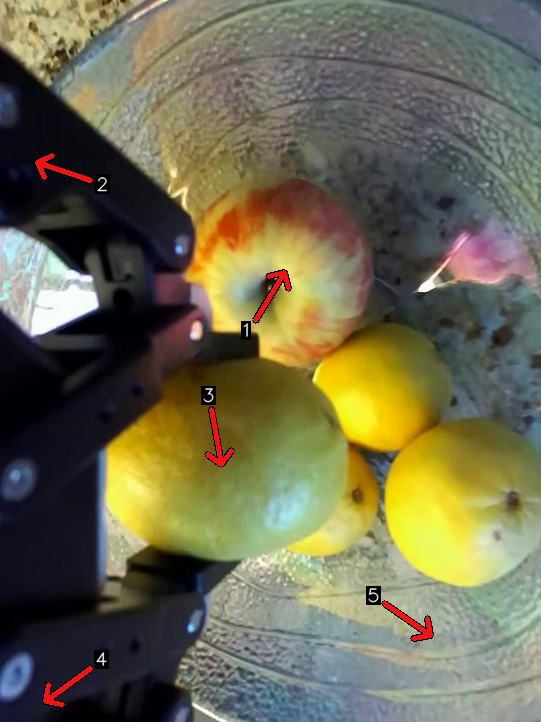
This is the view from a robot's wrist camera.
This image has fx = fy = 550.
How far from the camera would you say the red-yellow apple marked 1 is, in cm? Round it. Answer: 22 cm
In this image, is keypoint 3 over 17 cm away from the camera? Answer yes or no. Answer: no
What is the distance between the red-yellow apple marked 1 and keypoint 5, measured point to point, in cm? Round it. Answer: 18 cm
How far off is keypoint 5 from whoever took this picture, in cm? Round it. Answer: 27 cm
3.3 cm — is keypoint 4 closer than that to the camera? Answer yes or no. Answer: no
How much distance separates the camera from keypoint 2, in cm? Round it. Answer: 8 cm
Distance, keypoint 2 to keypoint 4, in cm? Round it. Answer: 7 cm
